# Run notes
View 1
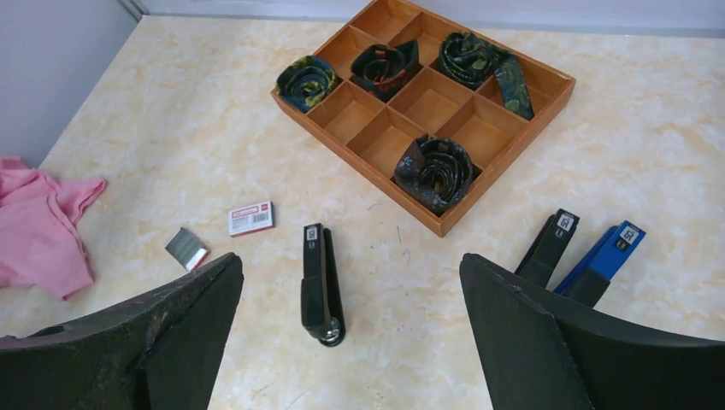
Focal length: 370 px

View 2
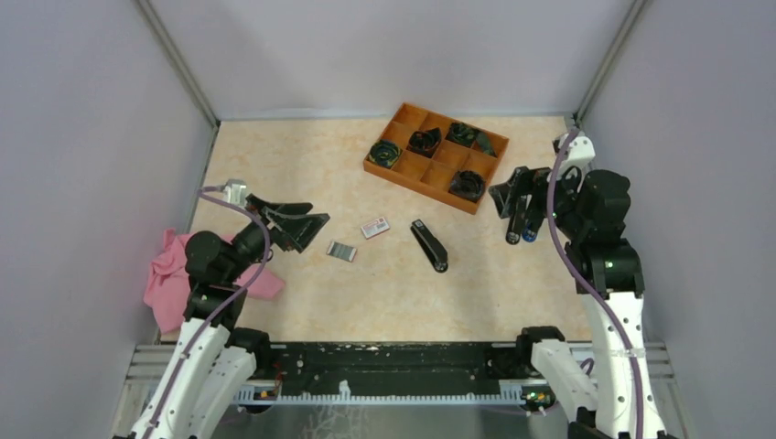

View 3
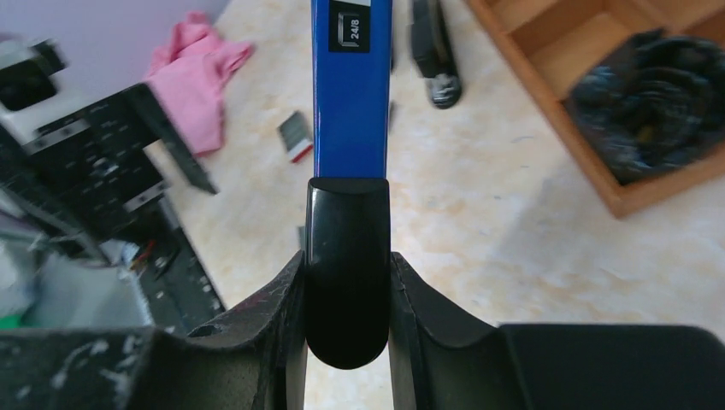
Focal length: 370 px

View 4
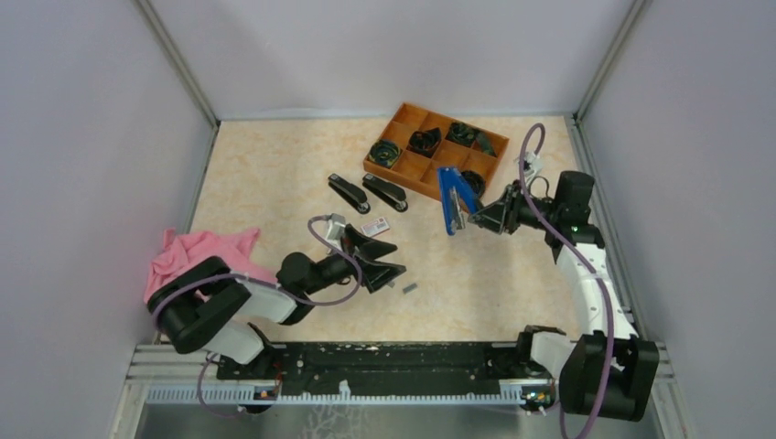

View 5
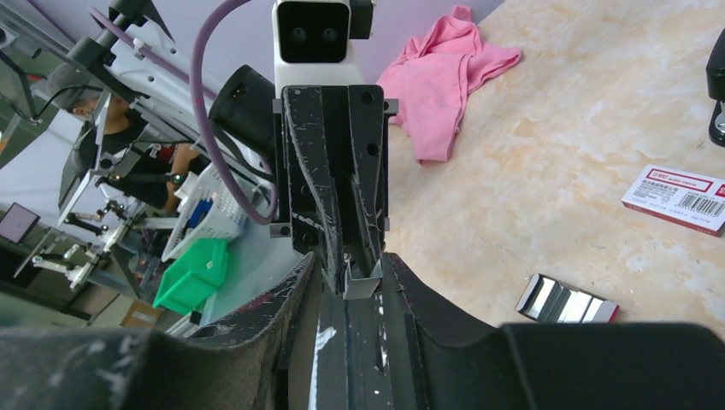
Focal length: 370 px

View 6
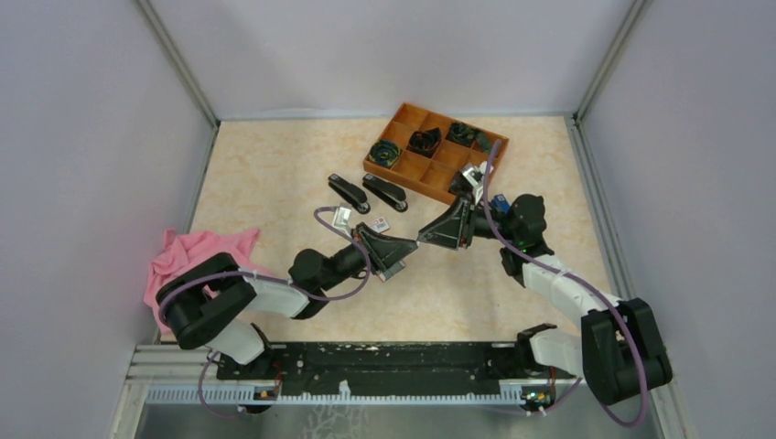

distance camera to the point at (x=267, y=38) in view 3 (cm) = 62.1
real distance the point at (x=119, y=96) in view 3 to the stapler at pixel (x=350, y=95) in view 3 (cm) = 29.9
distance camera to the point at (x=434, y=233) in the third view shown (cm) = 35.1
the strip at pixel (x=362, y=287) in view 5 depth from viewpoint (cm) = 16.7
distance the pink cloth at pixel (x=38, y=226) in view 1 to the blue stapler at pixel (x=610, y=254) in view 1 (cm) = 83.0
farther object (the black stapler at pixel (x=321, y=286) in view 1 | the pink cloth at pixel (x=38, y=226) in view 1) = pink cloth
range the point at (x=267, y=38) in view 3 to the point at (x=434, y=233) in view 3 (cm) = 47.1
